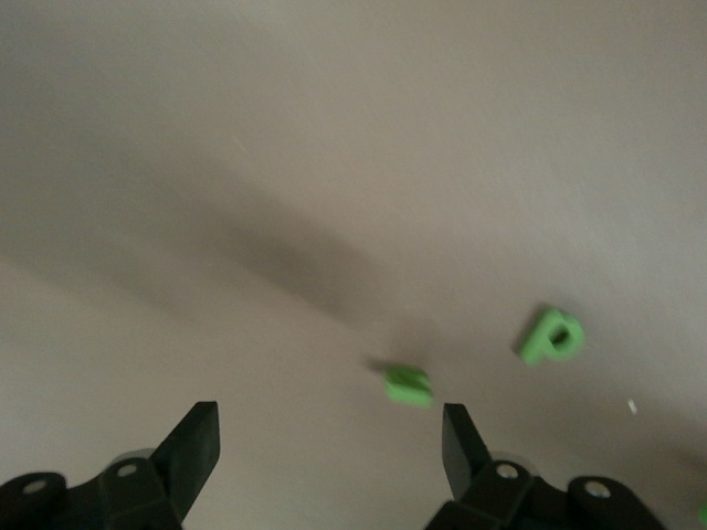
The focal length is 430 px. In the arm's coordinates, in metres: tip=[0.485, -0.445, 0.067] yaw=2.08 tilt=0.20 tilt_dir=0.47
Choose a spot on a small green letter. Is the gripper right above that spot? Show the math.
Small green letter: at (409, 384)
Spot straight below the gripper: (339, 343)
Error right in the image ≈ 0.038 m
Error up in the image ≈ -0.019 m
Image right, in the arm's axes = (cos(yaw), sin(yaw)) = (cos(2.08), sin(2.08)) = (-0.487, 0.873)
Image up, in the arm's axes = (-sin(yaw), cos(yaw)) = (-0.873, -0.487)
Move = error right × image right + error up × image up = 0.038 × (-0.487, 0.873) + (-0.019) × (-0.873, -0.487) = (-0.002, 0.042) m
New position = tip + move = (0.485, -0.445) + (-0.002, 0.042) = (0.483, -0.403) m
Length of the move = √((-0.002)² + 0.042²) = 0.042 m
Lined up (within 0.02 m)? 0.042 ≥ 0.02, so no
